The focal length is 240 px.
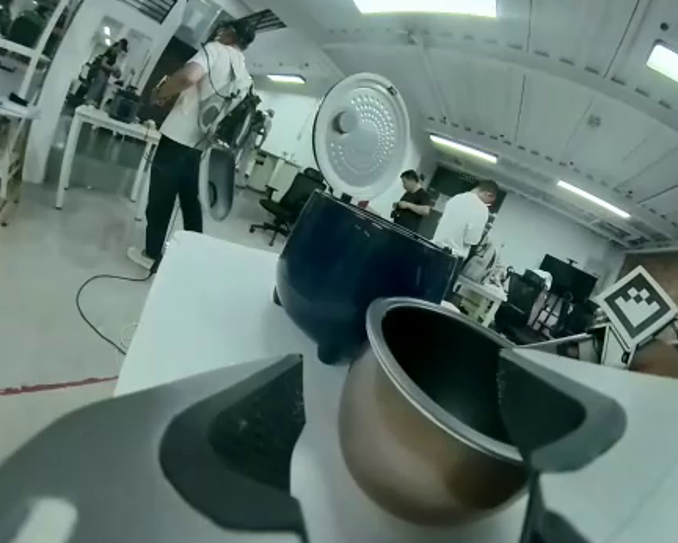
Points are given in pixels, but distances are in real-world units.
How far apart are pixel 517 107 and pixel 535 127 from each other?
17.29 inches

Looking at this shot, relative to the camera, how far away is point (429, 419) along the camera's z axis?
120 mm

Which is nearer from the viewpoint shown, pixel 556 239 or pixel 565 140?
pixel 565 140

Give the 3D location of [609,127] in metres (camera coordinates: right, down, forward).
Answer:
(2.692, -1.430, 1.138)

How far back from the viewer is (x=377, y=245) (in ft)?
0.948

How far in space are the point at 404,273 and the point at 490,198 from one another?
170.2 centimetres

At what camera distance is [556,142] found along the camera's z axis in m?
1.976

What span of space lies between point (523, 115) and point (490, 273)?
2199 mm

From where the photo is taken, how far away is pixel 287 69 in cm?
392.6

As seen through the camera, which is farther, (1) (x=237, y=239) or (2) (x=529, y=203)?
(2) (x=529, y=203)

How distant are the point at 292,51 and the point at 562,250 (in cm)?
644.7

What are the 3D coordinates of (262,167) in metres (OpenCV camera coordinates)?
(-1.466, -1.869, 4.173)

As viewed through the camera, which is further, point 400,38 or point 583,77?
point 400,38

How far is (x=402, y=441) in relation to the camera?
0.449 feet

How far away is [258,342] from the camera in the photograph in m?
0.328

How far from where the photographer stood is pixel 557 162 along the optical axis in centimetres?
235.8

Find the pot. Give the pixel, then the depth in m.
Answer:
(410, 448), 0.141 m

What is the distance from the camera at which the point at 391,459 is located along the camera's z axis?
0.147 m
